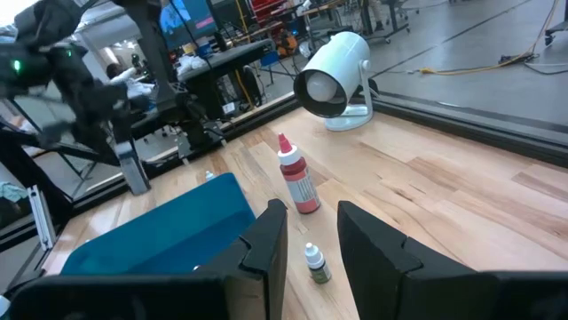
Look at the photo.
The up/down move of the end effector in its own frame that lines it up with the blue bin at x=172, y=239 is 21.4 centimeters down.
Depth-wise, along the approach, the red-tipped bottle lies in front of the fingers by 24.7 centimeters.
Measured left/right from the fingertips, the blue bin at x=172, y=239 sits 18.7 centimeters left.
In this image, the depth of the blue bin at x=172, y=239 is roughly 44.7 centimeters.
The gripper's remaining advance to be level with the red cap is 25.5 centimeters.
